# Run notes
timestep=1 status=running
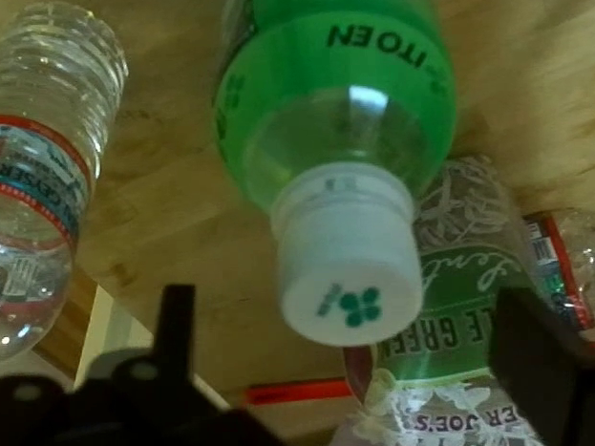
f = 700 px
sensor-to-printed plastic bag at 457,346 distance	28.9cm
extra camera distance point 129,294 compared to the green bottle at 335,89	29.8cm
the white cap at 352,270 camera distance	13.8cm
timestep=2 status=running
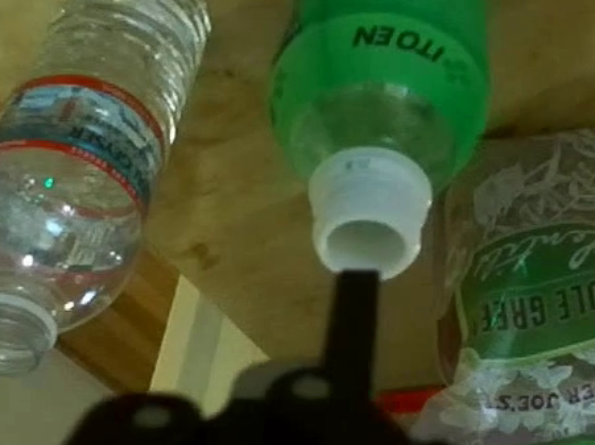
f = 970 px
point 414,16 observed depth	25.6cm
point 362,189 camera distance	23.0cm
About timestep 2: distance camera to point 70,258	32.6cm
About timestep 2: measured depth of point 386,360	60.1cm
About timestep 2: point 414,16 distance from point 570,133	21.8cm
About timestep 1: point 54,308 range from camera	24.6cm
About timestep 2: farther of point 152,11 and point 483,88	point 152,11
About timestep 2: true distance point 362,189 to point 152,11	19.5cm
